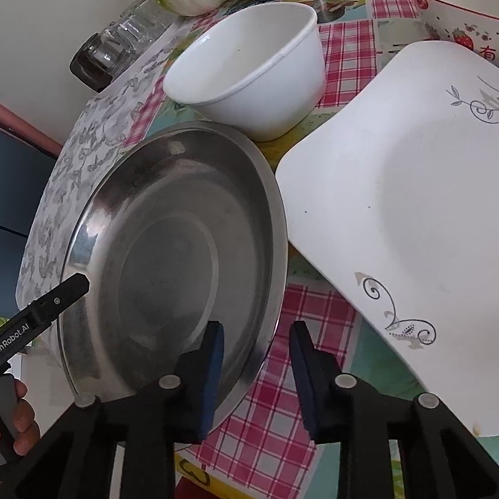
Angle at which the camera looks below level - 55°
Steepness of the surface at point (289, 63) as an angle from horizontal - 80°
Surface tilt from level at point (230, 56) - 79°
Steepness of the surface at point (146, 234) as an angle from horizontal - 4°
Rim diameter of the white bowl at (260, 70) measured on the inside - 11 centimetres
